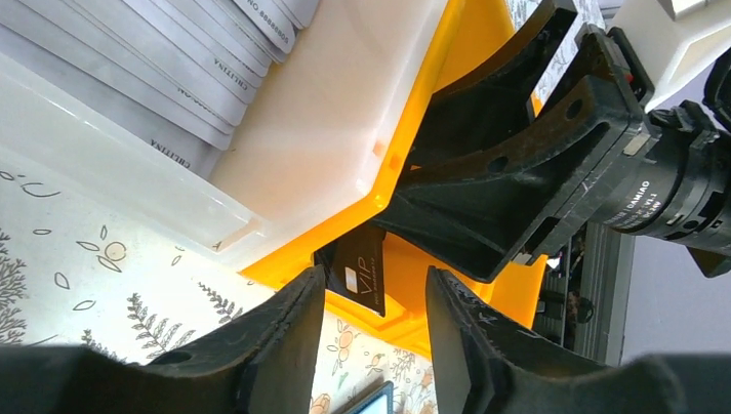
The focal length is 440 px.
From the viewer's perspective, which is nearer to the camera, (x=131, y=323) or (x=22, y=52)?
(x=22, y=52)

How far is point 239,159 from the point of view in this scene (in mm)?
196

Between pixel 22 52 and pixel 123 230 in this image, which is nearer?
pixel 22 52

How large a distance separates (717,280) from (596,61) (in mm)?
660

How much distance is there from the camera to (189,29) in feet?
0.585

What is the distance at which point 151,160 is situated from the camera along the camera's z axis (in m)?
0.133

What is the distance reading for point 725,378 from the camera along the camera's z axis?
3.0 centimetres

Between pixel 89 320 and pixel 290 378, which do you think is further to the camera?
pixel 89 320

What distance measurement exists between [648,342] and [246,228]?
29.06 inches

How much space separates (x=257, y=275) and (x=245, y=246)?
1.8 centimetres

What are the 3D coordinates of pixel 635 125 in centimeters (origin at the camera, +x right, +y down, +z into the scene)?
(8.7, -2.6, 13.8)

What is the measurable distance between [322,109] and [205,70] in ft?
0.171

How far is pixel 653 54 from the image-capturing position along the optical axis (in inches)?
6.11

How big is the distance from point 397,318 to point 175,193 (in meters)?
0.138

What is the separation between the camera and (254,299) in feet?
0.727

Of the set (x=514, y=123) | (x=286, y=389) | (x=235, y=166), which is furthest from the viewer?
(x=514, y=123)

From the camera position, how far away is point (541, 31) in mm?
191

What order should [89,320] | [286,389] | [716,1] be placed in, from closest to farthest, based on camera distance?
[286,389], [716,1], [89,320]

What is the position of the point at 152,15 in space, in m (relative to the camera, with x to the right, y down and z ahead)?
(-0.079, -0.071, 0.168)

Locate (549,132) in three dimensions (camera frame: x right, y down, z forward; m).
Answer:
(0.065, -0.026, 0.154)

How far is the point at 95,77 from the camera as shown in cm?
15.7

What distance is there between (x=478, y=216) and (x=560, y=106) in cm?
6.0

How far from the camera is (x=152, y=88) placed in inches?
6.79
